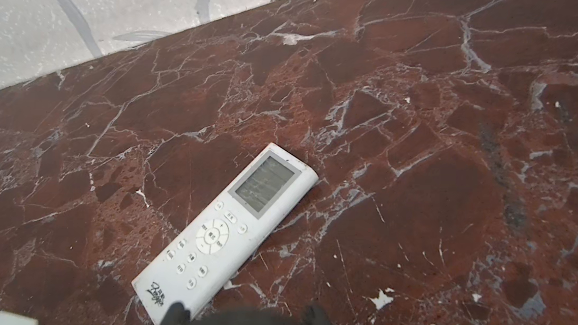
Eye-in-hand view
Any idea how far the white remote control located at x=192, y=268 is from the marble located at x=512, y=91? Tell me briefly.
approx 28.5 cm
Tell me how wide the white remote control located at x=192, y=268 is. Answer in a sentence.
It's about 5.2 cm across.
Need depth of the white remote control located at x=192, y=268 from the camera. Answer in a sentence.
The white remote control located at x=192, y=268 sits about 25.8 cm away.
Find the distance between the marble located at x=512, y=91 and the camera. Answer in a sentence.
I'd estimate 28.8 cm.
